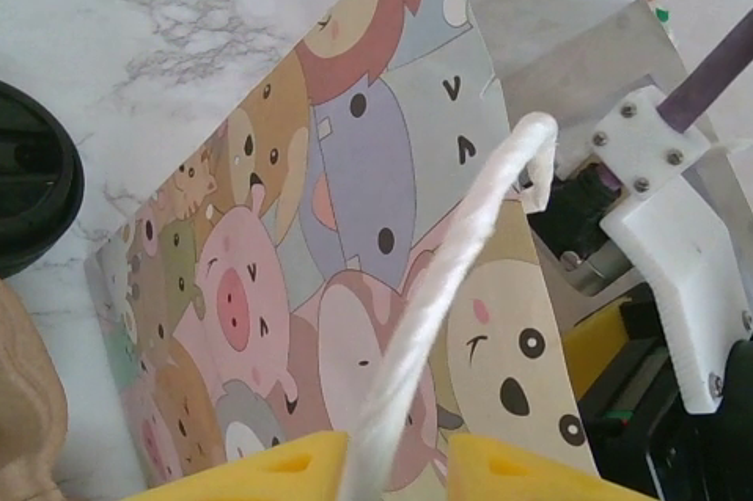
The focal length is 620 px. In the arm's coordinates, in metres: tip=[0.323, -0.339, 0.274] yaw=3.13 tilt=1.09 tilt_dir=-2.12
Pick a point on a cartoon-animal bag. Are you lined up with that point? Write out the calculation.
Cartoon-animal bag: at (288, 134)
Going straight down, the gripper lands at: (22, 478)
Gap right in the picture ≈ 0.013 m
Gap up in the picture ≈ 0.093 m
Picture right, in the arm's axes = (cos(yaw), sin(yaw)) = (cos(3.13), sin(3.13)) = (-1.000, 0.012)
Picture up, in the arm's axes = (-sin(yaw), cos(yaw)) = (-0.012, -1.000)
Move = gap right × picture right + gap up × picture up = 0.013 × (-1.000, 0.012) + 0.093 × (-0.012, -1.000) = (-0.014, -0.093) m
Target = tip + move = (0.323, -0.339) + (-0.014, -0.093) = (0.309, -0.432) m
Distance to move = √((-0.014)² + (-0.093)²) = 0.094 m
Lined up (within 0.02 m)? 0.094 ≥ 0.02, so no
